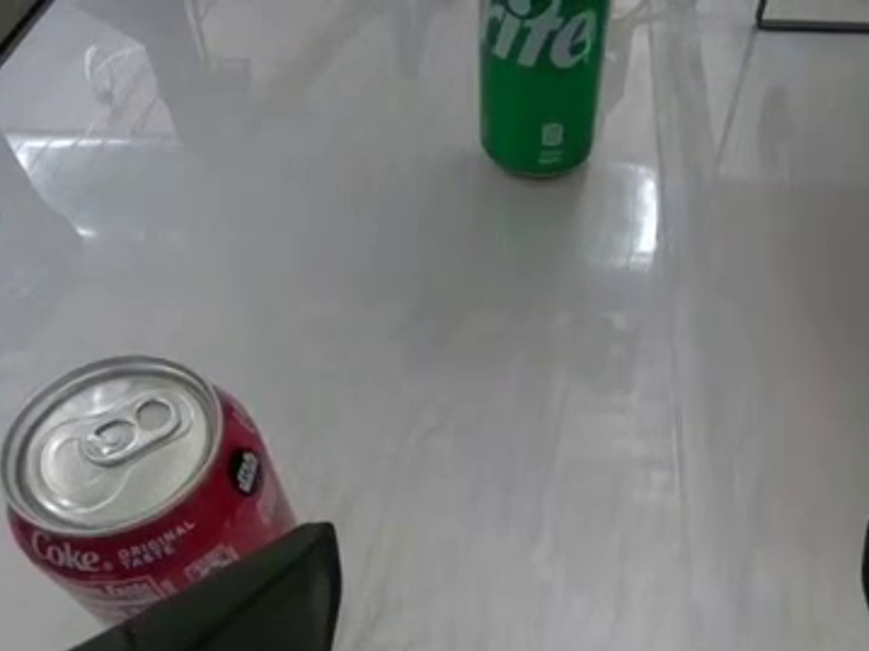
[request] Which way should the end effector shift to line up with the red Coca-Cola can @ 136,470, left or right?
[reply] left
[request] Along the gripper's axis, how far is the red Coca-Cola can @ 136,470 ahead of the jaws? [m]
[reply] approximately 0.084 meters
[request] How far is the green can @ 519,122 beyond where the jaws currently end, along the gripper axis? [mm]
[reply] approximately 364 millimeters
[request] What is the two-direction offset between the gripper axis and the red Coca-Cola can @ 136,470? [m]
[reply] 0.109 meters left, then 0.020 meters down
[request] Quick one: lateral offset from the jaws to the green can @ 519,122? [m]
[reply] 0.017 meters left
